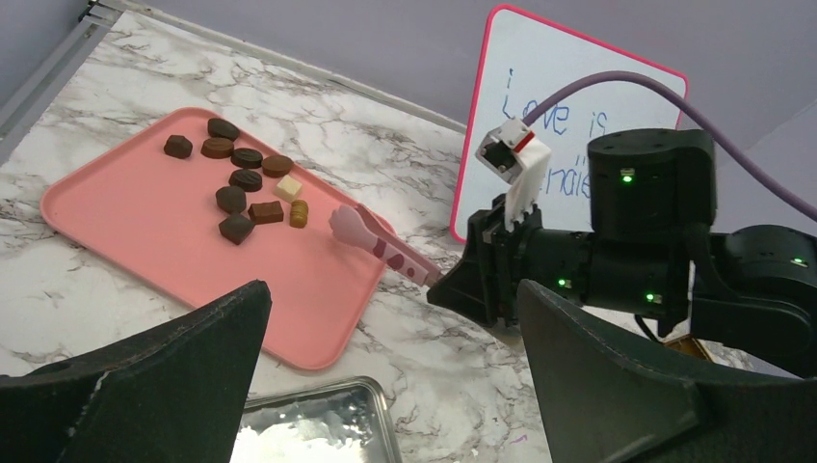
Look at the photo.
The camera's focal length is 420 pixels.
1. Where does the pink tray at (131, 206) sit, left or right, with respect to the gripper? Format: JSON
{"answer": "left"}
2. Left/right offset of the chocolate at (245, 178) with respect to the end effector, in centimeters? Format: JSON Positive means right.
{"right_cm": -17.9}
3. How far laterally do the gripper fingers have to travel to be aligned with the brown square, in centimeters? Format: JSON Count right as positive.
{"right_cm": -15.2}
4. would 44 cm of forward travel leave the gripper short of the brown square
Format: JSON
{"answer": false}
